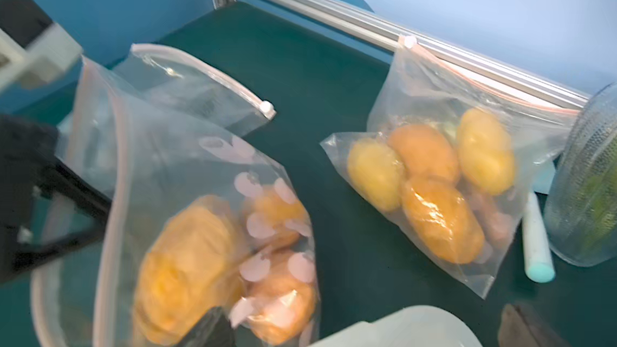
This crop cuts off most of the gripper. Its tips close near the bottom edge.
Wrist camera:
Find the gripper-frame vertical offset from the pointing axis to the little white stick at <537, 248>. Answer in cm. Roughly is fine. 18 cm down.
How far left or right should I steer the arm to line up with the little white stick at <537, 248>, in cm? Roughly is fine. 18 cm right.
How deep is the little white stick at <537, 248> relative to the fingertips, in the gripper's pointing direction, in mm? 220 mm.
